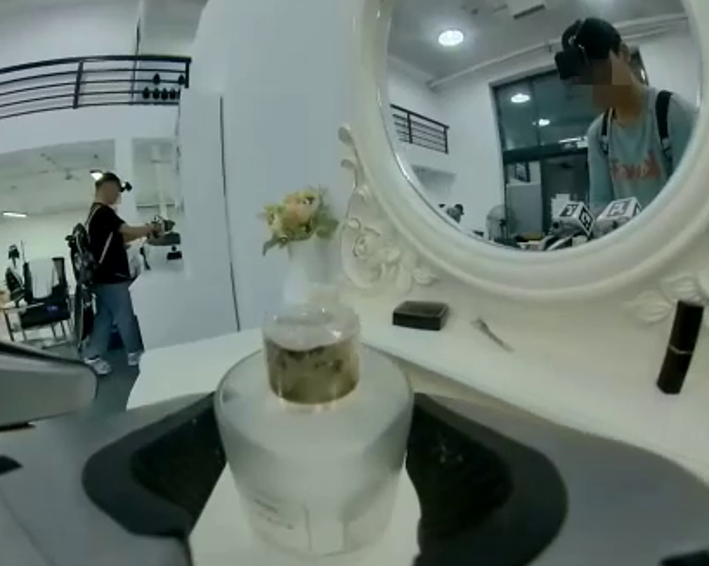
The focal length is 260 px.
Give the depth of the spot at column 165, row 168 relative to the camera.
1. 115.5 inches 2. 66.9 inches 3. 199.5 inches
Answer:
1. 115.5 inches
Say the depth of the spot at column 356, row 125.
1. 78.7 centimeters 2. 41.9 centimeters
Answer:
2. 41.9 centimeters
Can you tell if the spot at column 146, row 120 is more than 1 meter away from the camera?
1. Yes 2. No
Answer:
1. Yes
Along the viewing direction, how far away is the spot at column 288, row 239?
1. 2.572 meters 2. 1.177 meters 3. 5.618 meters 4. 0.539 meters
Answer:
4. 0.539 meters
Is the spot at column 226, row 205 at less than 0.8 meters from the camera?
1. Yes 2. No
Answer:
2. No
